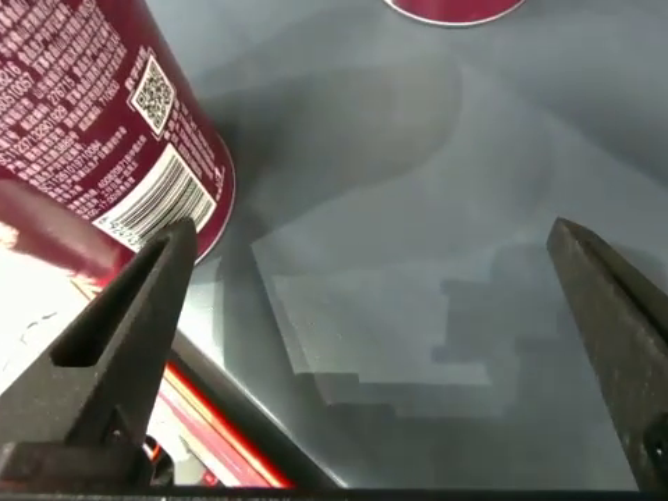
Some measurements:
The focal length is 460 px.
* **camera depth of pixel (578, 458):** 123 mm.
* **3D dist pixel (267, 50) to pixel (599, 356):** 145 mm.
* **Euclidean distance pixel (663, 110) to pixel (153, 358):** 176 mm.
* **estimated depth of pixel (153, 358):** 97 mm.
